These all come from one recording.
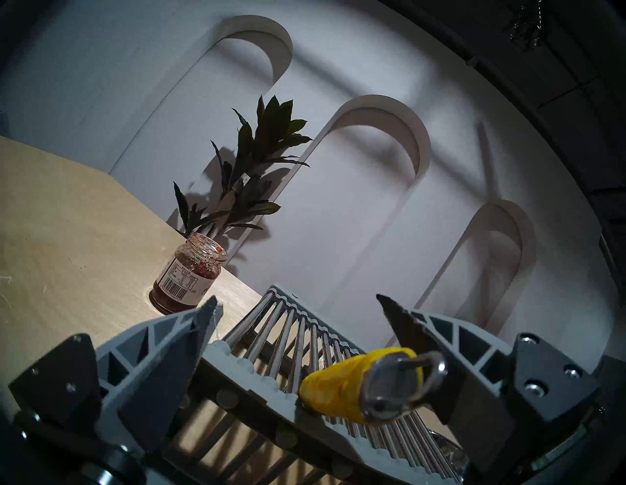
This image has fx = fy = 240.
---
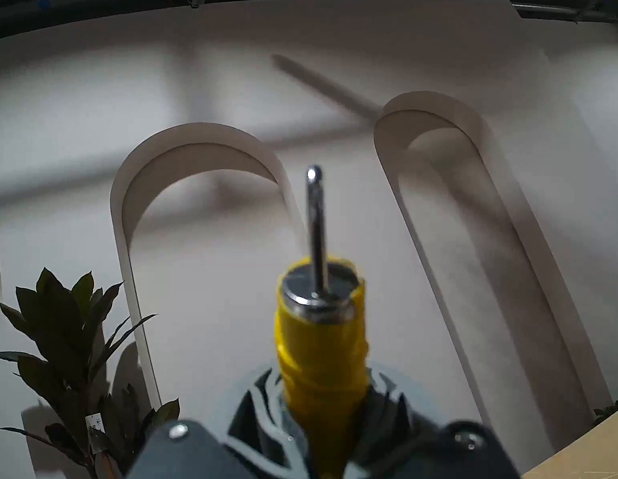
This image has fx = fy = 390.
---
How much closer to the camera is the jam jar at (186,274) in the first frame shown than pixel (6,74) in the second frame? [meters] 1.51 meters
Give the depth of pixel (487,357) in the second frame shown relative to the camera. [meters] 1.94 meters
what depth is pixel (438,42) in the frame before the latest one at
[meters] 1.69 meters
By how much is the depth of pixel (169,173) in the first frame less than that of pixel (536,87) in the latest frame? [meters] 0.65 meters
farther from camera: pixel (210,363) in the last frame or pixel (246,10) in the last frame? pixel (246,10) in the last frame
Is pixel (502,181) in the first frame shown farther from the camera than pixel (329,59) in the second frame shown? no
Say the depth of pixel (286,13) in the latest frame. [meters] 2.23 meters
